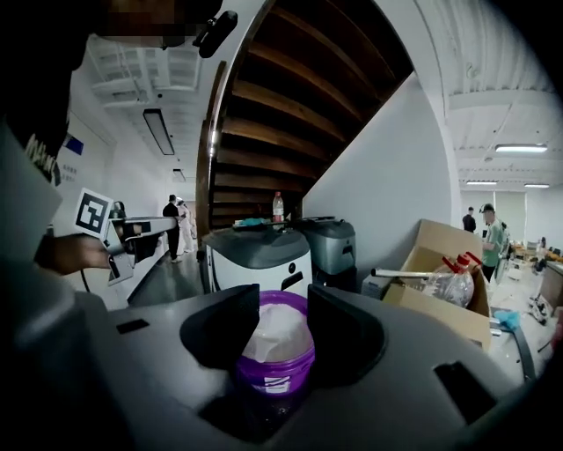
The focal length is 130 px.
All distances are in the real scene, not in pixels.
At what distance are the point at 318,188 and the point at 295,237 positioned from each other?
1181 mm

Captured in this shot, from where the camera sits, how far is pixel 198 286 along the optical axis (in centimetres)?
185.0

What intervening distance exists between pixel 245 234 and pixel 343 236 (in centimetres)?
77.6

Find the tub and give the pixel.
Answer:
[274,366]

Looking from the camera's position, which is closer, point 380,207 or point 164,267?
point 380,207

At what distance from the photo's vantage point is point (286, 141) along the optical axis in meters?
1.063

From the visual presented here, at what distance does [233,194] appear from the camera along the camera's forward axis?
151.1 cm

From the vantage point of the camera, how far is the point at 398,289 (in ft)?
1.464

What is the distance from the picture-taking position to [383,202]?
1.045 m

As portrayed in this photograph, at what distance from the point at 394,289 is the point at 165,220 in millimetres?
845

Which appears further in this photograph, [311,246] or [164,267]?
[164,267]

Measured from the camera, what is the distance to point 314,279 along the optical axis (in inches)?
40.18

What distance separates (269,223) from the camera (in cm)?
68.9

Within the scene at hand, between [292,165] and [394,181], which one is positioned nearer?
[394,181]

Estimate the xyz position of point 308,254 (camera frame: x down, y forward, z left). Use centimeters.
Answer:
(17.8, 70.9, -14.5)

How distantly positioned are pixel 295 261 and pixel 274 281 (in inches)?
5.64

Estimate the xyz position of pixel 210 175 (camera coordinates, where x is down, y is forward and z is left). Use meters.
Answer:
(-0.422, 1.105, 0.655)

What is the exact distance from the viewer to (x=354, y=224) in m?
1.295
